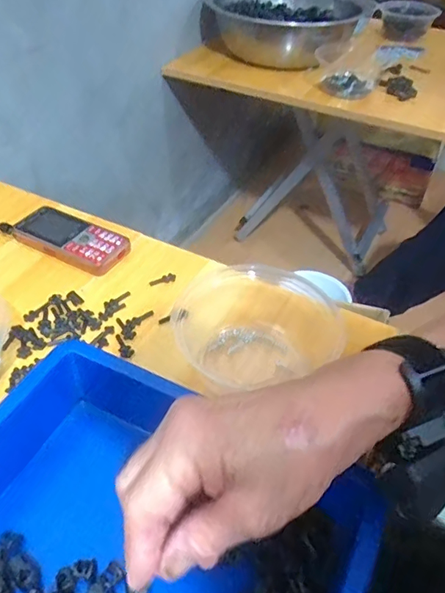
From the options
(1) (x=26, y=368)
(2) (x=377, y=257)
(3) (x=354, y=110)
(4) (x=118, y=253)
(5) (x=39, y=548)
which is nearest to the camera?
(5) (x=39, y=548)

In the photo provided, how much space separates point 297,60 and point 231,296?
72.2 cm

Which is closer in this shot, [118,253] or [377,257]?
[118,253]

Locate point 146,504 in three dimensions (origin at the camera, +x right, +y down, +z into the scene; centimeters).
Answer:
(-3.6, 9.9, 23.0)

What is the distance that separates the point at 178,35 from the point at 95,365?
100.4 cm

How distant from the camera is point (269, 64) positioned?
1.040m

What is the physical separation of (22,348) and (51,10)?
554 mm

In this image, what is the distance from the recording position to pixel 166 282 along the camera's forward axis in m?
0.505

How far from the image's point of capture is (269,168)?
1.516 meters

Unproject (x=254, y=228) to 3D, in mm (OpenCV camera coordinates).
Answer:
(93, -198, 1413)

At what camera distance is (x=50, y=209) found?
0.562 metres

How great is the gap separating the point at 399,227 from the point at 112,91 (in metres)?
0.942

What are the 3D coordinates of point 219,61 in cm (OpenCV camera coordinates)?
(-0.7, -50.7, 104.0)

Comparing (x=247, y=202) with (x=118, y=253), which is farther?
(x=247, y=202)

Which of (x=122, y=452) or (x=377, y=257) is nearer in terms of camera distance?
(x=122, y=452)

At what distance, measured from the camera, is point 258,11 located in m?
1.153

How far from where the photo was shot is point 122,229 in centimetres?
55.5

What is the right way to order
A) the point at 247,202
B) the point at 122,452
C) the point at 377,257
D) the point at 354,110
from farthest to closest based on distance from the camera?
the point at 247,202, the point at 377,257, the point at 354,110, the point at 122,452

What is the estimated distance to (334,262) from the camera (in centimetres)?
140.9

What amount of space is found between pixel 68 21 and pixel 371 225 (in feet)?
3.307

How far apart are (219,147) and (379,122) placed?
730 mm

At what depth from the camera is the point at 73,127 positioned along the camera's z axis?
0.847 meters

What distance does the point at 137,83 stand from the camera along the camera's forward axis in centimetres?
96.3
